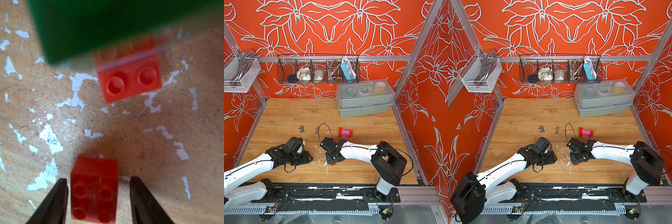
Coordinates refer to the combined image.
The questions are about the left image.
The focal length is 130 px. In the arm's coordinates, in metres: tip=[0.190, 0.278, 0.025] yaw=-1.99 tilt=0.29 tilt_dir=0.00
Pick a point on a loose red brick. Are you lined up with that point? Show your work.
Loose red brick: at (95, 190)
Going straight down, the gripper lands at: (99, 185)
Error right in the image: about -0.001 m
Error up in the image: about 0.003 m
Image right, in the arm's axes = (cos(yaw), sin(yaw)) = (cos(-1.99), sin(-1.99)) = (-0.407, -0.913)
Image up, in the arm's axes = (-sin(yaw), cos(yaw)) = (0.913, -0.407)
Move = error right * image right + error up * image up = -0.001 * (-0.407, -0.913) + 0.003 * (0.913, -0.407) = (0.003, 0.000) m
Target = tip + move = (0.190, 0.278) + (0.003, 0.000) = (0.193, 0.278) m
Length of the move = sqrt(0.003^2 + 0.000^2) = 0.003 m
Lined up (within 0.02 m)? 0.003 < 0.02, so yes
